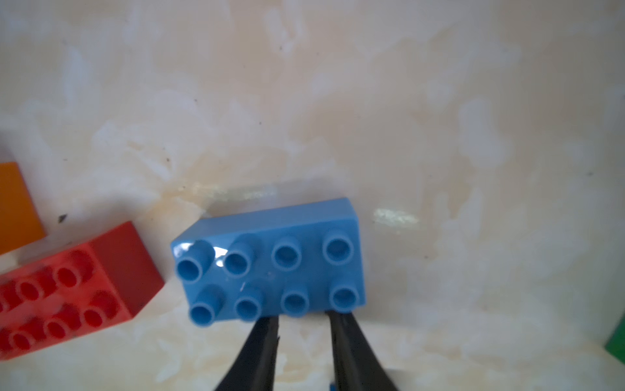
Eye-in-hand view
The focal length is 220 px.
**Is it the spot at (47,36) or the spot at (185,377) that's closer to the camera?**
the spot at (47,36)

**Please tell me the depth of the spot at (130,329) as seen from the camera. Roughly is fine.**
about 4 inches

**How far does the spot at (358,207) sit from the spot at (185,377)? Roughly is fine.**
about 5 inches

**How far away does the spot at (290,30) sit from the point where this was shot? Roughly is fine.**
about 3 inches

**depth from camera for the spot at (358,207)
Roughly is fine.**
about 3 inches

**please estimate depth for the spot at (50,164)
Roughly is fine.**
about 3 inches

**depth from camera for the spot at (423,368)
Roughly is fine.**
about 4 inches

